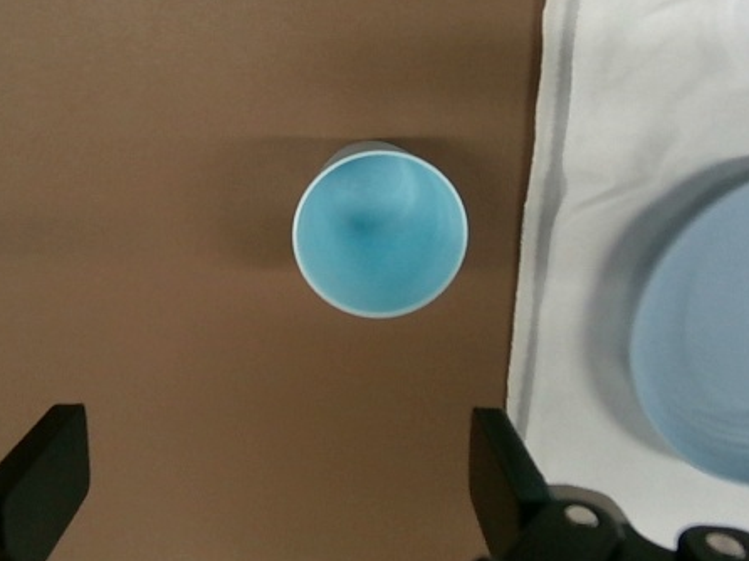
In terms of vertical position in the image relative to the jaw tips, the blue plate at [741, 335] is further up.
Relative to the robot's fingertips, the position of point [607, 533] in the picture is lower.
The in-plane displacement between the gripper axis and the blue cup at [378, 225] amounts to 43 millimeters right and 30 millimeters up.
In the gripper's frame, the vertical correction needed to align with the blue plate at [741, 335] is 35 millimeters down.
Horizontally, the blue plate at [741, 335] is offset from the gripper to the right.
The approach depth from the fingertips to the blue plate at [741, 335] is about 209 millimeters.
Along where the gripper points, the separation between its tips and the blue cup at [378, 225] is 197 millimeters.
